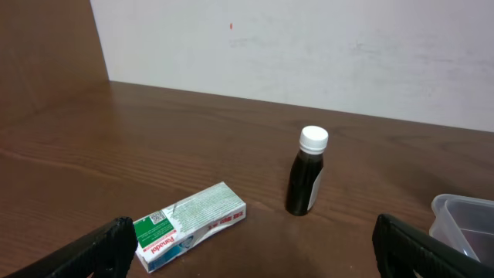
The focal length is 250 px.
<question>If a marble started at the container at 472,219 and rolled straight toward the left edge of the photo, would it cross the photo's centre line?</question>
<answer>Yes</answer>
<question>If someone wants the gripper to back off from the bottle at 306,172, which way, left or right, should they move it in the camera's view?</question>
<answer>Left</answer>
